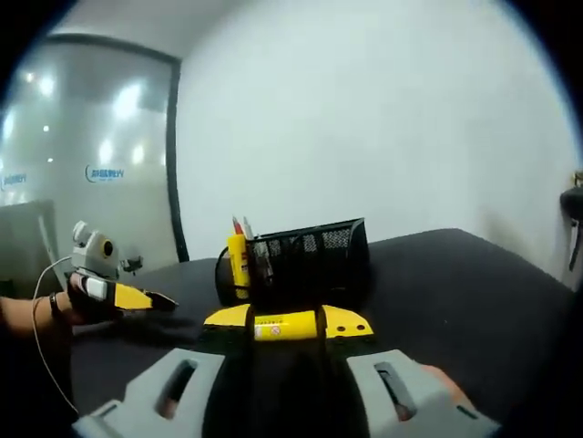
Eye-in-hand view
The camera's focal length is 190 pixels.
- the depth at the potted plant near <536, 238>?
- No potted plant in view, so I can't say.
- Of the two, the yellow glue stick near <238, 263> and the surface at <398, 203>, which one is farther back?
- the surface at <398, 203>
